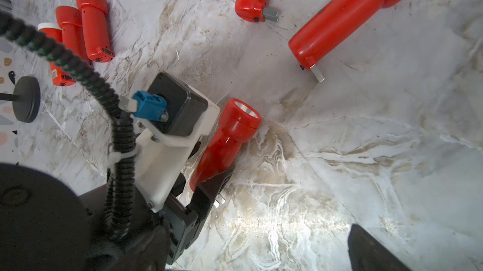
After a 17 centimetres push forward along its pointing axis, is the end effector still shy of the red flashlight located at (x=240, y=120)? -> nope
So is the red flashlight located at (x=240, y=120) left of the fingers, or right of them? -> left
